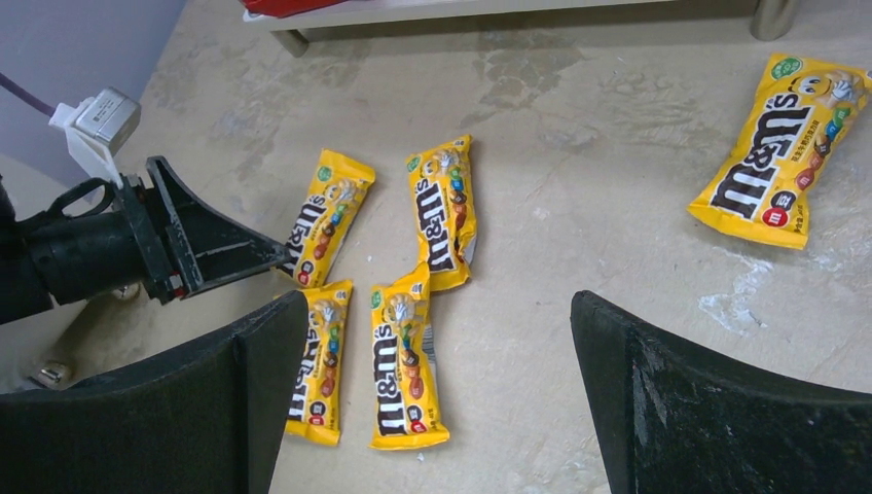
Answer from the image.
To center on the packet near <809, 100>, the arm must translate right.
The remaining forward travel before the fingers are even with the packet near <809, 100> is 15.1 cm.
